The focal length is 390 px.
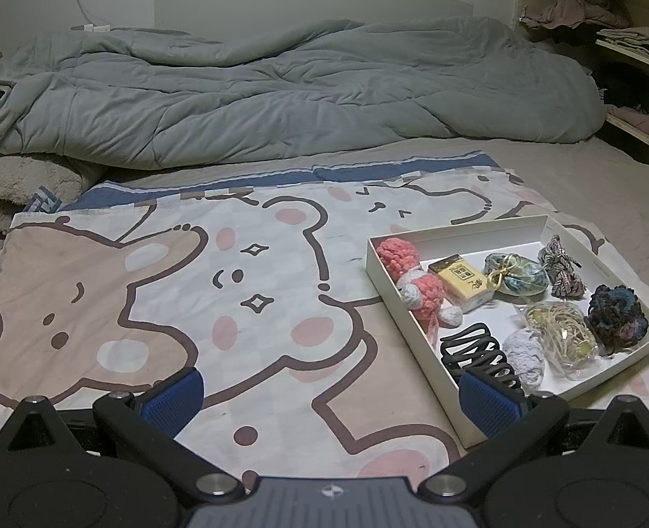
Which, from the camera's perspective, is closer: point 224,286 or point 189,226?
point 224,286

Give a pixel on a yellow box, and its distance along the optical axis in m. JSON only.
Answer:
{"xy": [462, 283], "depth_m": 0.438}

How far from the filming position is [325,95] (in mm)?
838

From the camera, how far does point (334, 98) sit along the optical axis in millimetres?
833

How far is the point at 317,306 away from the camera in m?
0.439

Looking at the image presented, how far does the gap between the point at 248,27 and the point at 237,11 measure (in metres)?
0.071

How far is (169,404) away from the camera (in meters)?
0.111

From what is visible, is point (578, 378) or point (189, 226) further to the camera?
point (189, 226)

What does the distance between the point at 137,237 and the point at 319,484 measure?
54.8cm

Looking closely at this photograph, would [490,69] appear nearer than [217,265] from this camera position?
No

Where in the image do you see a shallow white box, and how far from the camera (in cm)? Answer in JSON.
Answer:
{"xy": [384, 275], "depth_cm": 42.9}

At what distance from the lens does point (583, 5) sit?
39.76 inches

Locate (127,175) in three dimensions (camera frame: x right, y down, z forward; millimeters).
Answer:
(-415, -189, 730)

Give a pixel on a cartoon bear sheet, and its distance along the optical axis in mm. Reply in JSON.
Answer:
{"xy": [150, 295], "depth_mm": 442}

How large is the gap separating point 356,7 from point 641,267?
3.770 ft

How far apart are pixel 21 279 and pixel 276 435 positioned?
42.5 cm

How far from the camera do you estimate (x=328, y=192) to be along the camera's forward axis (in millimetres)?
638

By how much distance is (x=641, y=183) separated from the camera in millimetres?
807

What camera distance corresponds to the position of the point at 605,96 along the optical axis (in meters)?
1.074

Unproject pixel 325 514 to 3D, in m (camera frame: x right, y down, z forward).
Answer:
(0.000, 0.039, 0.052)

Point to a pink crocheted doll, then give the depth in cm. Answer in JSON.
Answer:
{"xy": [415, 285], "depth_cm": 37.8}
